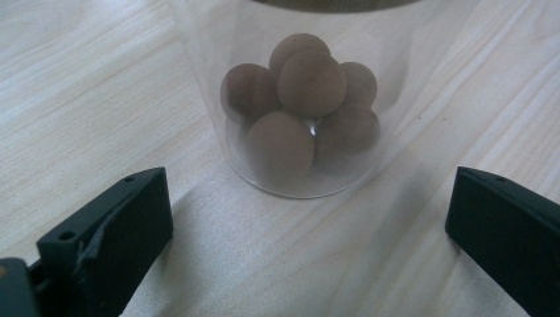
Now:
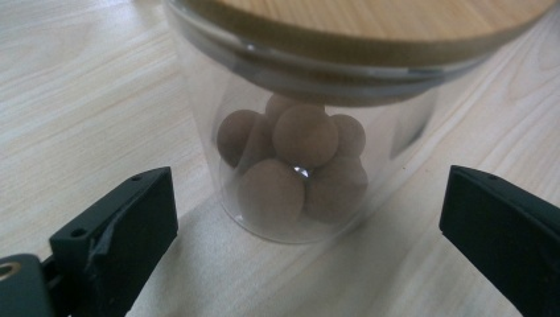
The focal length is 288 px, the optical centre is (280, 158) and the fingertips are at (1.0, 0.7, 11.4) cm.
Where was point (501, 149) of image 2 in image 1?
[527, 91]
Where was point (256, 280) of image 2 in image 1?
[270, 236]
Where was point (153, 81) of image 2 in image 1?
[153, 47]
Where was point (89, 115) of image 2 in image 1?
[92, 86]
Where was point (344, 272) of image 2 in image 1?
[359, 225]
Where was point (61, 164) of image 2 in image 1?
[68, 135]
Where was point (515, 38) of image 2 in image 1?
out of view
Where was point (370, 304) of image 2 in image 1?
[388, 255]
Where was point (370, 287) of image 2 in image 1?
[387, 238]
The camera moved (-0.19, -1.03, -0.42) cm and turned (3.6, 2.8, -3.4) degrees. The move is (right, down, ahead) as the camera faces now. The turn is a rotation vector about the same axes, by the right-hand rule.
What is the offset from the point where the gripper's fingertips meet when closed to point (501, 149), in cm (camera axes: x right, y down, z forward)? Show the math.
In image 1: (527, 91)
Lens distortion: small
With the camera's turn undone = (527, 91) rotated by (-3.6, -2.8, 3.4) degrees = (504, 126)
Shift in y = 126 - 149 = -23 px
Pixels from centre = 126 - 158 = -32 px
Depth = (focal length · move down - pixels from centre · move ahead) / shift = (288 · (-1.03) - (-32) · (-0.42)) / (-23) = (-296.64 - 13.44) / (-23) = -310.08 / (-23) = 13.5 cm
Right of the camera = (x - centre x) · depth / focal length = (501 - 280) · 13.5 / 288 = 10.4 cm
Down from the camera = (y - centre y) · depth / focal length = (149 - 158) · 13.5 / 288 = -0.4 cm
From the fingertips = (right, down, depth) - fingertips = (10.4, -0.4, 13.5) - (1.0, 0.7, 11.4) = (9.4, -1.1, 2.1) cm
Between the fingers? no
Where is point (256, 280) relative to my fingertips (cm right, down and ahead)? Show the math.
In image 1: (270, 236)
Lens distortion: small
With the camera's turn undone = (270, 236) rotated by (-3.6, -2.8, 3.4) degrees = (250, 255)
Shift in y = 255 - 280 = -25 px
Pixels from centre = 255 - 158 = 97 px
Depth = (focal length · move down - pixels from centre · move ahead) / shift = (288 · (-1.03) - 97 · (-0.42)) / (-25) = (-296.64 - (-40.74)) / (-25) = -255.9 / (-25) = 10.2 cm
Right of the camera = (x - centre x) · depth / focal length = (256 - 280) · 10.2 / 288 = -0.8 cm
Down from the camera = (y - centre y) · depth / focal length = (280 - 158) · 10.2 / 288 = 4.3 cm
From the fingertips = (right, down, depth) - fingertips = (-0.8, 4.3, 10.2) - (1.0, 0.7, 11.4) = (-1.8, 3.6, -1.2) cm
Between the fingers? no
